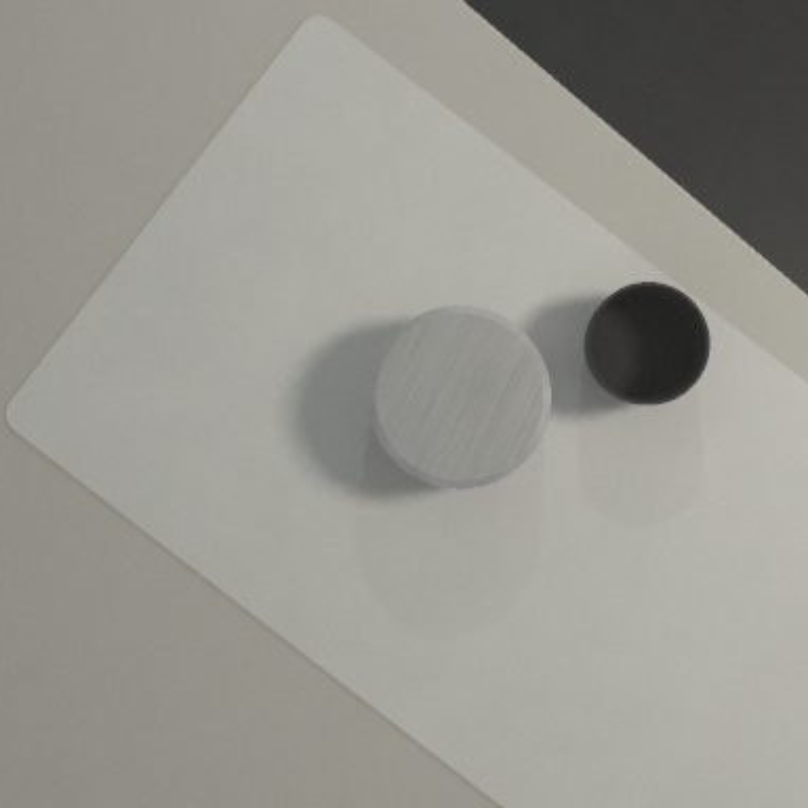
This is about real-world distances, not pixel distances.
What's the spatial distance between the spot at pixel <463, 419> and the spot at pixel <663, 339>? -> 0.111 meters
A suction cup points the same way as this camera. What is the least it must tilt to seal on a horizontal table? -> 4 deg
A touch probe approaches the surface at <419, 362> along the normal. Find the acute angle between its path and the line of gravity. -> 0 deg
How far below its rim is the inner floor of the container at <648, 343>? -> 0.026 meters
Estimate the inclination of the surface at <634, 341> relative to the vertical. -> 90 deg
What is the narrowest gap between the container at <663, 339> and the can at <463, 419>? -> 0.020 meters
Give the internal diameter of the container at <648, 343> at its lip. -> 0.054 meters
